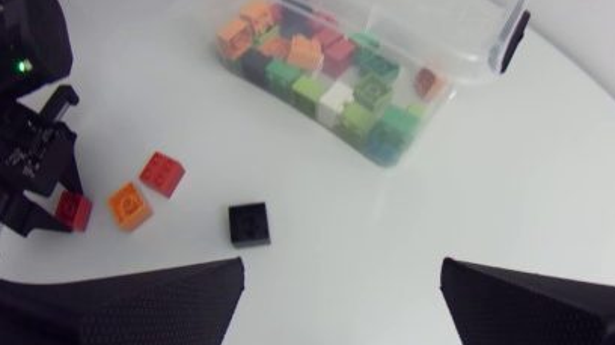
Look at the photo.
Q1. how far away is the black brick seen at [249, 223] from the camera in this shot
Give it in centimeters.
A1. 27.0 centimeters

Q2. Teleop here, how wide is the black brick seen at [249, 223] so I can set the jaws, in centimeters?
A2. 3.2 centimeters

